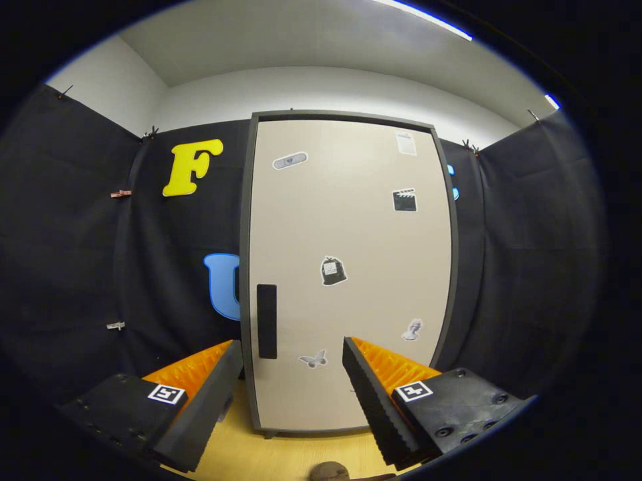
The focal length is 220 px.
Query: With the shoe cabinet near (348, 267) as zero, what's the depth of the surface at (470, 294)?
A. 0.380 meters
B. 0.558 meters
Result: B. 0.558 meters
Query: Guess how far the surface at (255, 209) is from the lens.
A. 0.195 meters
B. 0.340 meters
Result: B. 0.340 meters
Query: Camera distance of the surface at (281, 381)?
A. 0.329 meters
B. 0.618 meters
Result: A. 0.329 meters
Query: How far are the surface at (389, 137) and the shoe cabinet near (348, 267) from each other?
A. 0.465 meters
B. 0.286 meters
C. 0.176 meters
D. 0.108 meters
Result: B. 0.286 meters
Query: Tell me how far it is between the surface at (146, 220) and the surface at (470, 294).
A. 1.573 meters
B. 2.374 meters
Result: A. 1.573 meters
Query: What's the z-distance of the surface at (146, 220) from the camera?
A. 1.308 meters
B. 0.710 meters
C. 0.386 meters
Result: B. 0.710 meters
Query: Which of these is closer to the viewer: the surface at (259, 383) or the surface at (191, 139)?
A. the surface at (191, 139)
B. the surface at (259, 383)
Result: B. the surface at (259, 383)
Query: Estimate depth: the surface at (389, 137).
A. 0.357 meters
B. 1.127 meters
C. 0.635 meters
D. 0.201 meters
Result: A. 0.357 meters
